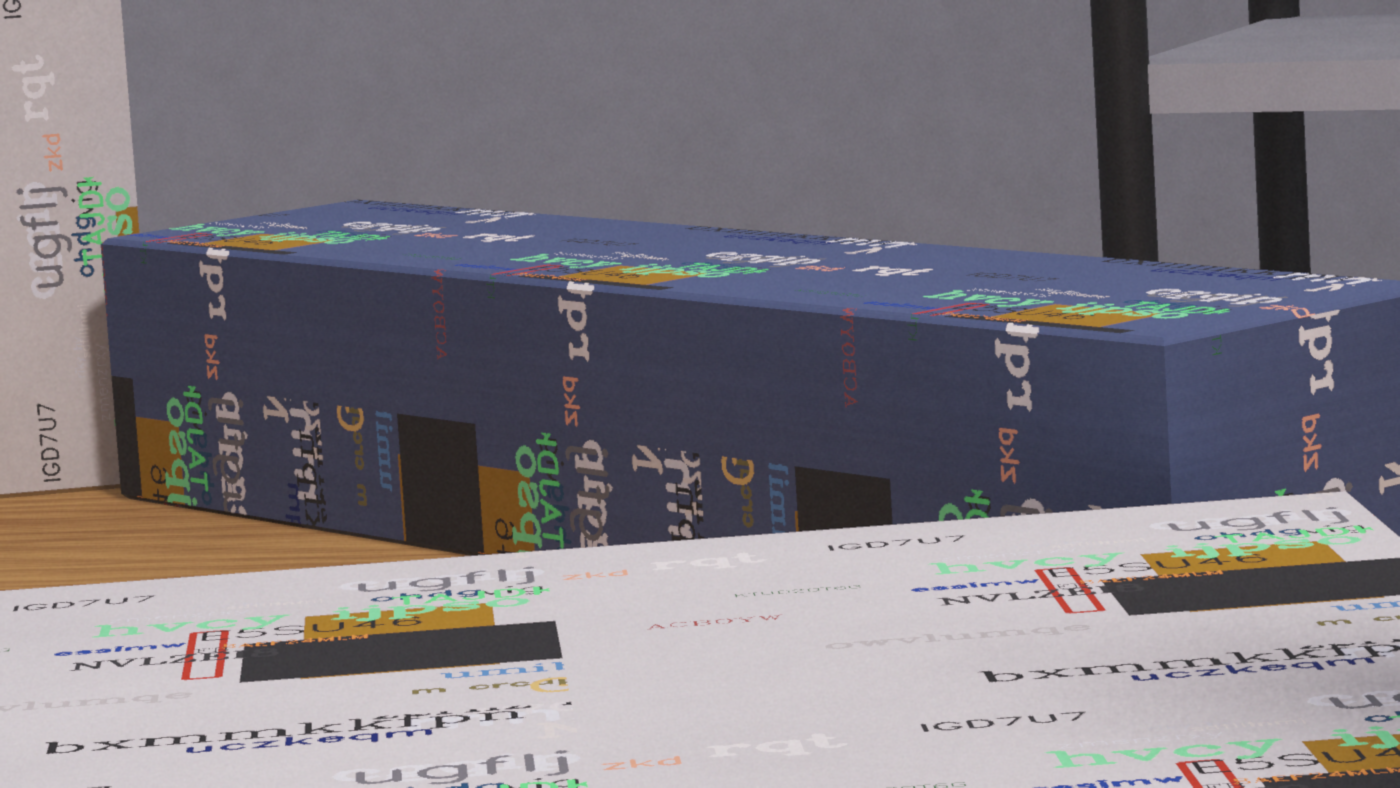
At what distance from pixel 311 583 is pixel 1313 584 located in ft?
0.356

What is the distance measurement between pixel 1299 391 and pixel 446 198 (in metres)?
3.411

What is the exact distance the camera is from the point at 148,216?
3852 millimetres

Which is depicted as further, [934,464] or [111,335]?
[111,335]

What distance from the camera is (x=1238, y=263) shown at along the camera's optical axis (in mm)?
4203

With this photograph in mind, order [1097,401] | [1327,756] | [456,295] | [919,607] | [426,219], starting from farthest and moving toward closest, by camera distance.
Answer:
[426,219]
[456,295]
[1097,401]
[919,607]
[1327,756]

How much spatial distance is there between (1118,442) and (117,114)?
8.26 inches

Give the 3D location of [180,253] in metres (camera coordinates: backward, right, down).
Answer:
(-0.670, -0.073, -0.020)

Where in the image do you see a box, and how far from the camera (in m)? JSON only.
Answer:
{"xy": [717, 379], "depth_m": 0.586}

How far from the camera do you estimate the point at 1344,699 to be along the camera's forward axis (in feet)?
1.397

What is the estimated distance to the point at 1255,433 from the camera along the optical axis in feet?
1.766

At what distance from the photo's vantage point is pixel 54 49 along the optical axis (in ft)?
2.259

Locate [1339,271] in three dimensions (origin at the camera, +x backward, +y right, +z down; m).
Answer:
(-4.239, 0.572, -0.110)

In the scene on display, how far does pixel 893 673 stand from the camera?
448 mm

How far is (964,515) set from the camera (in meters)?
0.556

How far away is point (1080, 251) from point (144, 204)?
0.839m

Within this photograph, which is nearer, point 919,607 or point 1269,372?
point 919,607

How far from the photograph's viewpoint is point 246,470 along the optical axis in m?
0.665
